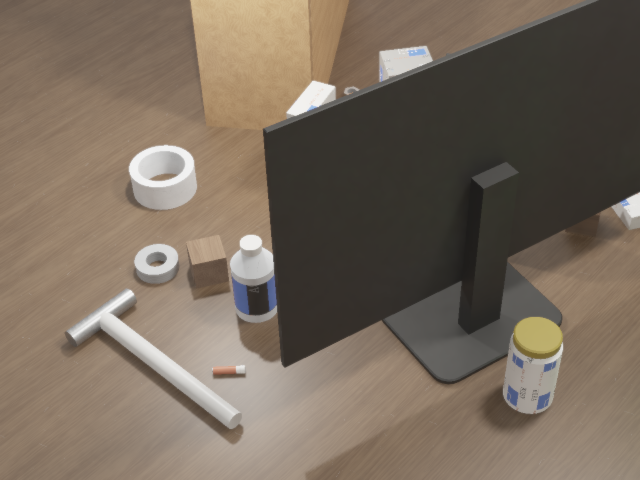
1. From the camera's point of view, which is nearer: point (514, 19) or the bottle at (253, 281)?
The bottle at (253, 281).
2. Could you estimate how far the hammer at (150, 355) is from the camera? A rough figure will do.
5 ft.
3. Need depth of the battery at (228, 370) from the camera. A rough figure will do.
5 ft.
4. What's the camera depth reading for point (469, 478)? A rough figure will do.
4 ft.
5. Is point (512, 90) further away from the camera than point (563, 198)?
Nope.
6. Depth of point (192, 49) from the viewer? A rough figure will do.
7 ft.
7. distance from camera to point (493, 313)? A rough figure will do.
5 ft.
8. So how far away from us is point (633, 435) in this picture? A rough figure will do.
5 ft.
